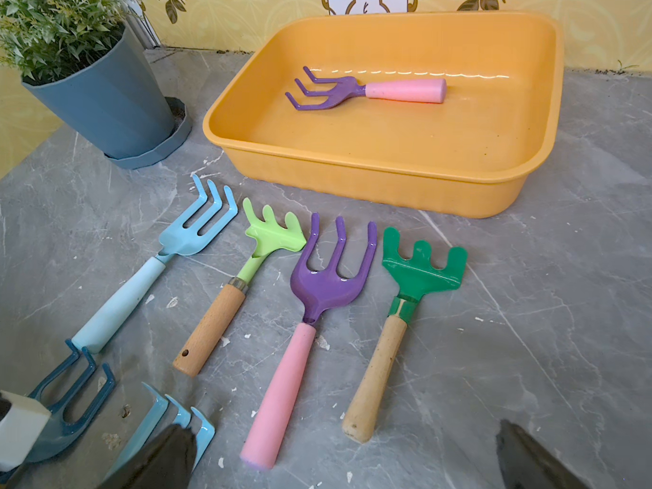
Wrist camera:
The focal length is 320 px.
Could you estimate how far the pink handle at <270, 423> is from the fingertips of the gripper? Roughly is fine.
Answer:
162 millimeters
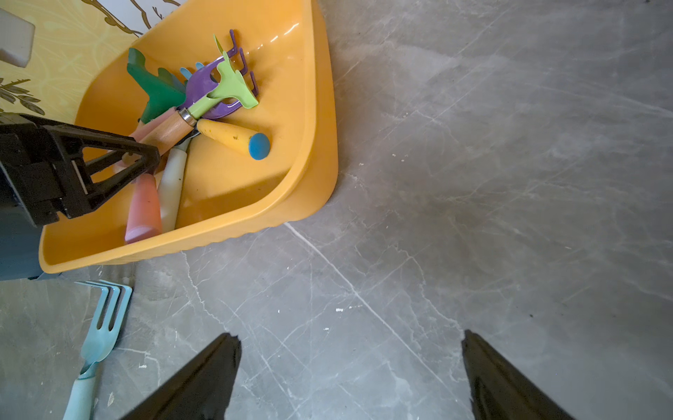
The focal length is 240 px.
Could you estimate how far the pale blue handle is from the fingertips of the gripper? Roughly is fine.
Answer:
369 millimeters
